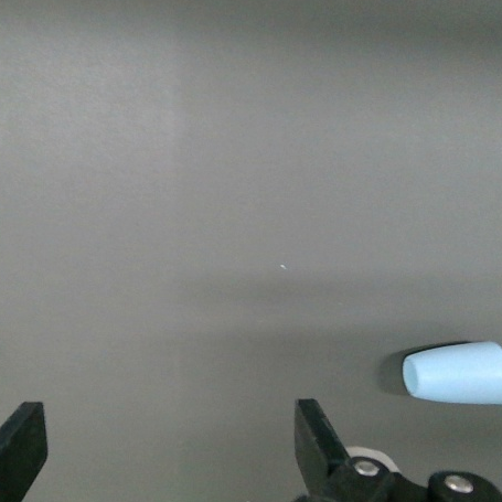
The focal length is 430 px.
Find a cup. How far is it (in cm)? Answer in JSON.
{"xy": [460, 374], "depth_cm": 51.9}
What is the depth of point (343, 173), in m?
0.52
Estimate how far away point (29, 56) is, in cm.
48.7
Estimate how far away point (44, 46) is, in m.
0.48
